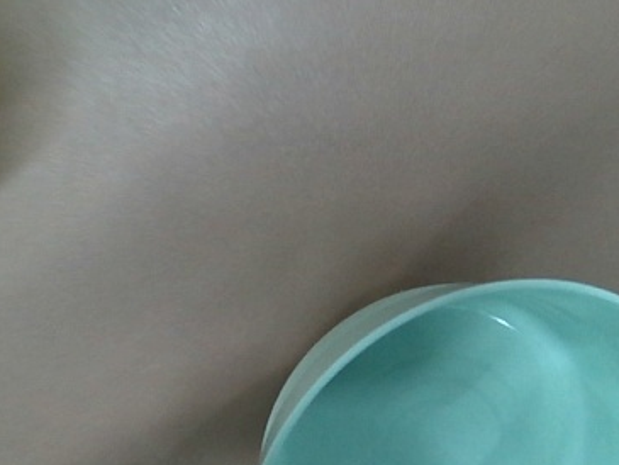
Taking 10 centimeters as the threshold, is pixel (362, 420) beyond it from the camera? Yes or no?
Yes
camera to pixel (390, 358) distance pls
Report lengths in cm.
It's 20.6 centimeters away.
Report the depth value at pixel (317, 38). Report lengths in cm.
Maybe 19.2 centimeters.
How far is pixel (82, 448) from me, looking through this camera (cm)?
The camera is 20.5 centimeters from pixel (82, 448).
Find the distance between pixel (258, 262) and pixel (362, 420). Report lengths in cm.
The distance is about 6.1 centimeters.
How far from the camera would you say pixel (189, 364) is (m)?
The depth is 0.204 meters.
